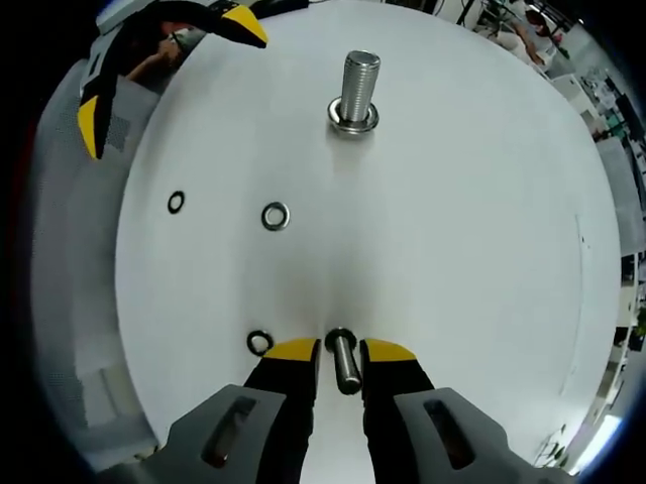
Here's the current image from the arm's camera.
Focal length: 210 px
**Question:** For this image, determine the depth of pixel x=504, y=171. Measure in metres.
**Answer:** Close to 0.144 m.

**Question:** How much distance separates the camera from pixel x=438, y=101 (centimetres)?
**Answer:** About 15.1 cm from the camera.

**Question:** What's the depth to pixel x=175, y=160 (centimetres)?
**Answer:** The camera is 13.9 cm from pixel x=175, y=160.

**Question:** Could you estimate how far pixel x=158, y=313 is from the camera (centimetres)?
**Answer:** Approximately 12.4 cm.

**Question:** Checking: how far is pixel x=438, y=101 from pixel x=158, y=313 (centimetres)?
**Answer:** Looks like 30.9 cm.

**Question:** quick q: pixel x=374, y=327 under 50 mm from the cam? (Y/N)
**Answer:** N

